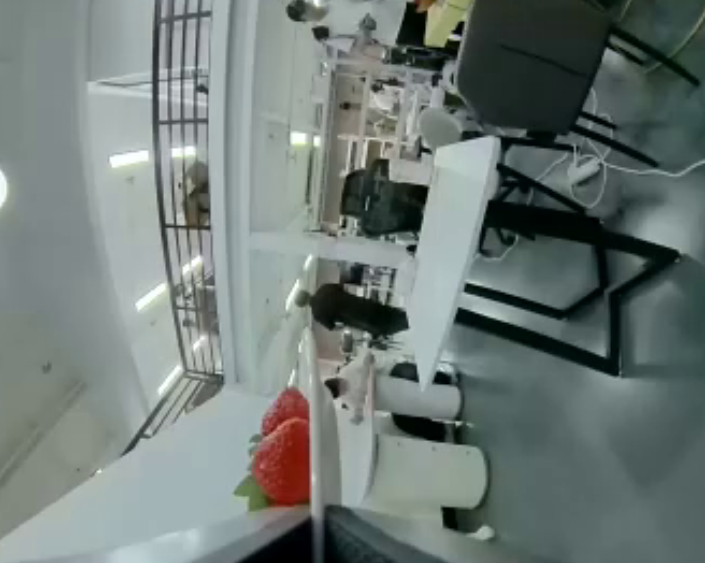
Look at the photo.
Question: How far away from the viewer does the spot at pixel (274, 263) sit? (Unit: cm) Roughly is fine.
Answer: 550

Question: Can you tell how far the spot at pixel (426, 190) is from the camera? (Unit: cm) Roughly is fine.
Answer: 211

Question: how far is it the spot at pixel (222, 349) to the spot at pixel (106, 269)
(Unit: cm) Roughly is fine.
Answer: 255

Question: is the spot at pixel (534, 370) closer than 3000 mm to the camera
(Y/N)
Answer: Y

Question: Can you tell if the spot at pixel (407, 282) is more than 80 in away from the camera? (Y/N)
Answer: N

